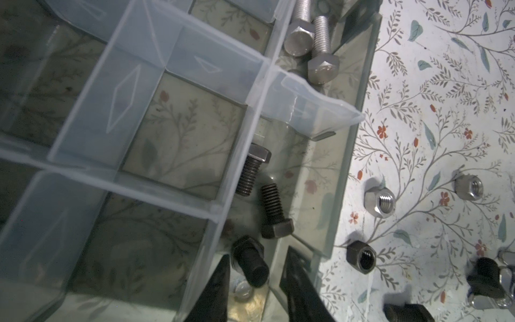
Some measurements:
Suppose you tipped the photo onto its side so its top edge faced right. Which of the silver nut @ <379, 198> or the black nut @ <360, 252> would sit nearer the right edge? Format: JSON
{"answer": "the silver nut"}

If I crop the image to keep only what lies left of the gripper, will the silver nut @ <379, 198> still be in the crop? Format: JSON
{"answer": "no"}

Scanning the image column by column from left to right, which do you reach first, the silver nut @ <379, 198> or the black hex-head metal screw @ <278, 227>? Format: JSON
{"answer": "the black hex-head metal screw"}

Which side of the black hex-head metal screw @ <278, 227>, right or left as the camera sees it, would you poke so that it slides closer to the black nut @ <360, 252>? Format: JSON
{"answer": "left"}

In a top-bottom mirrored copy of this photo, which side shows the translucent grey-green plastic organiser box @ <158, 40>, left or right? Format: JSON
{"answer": "left"}

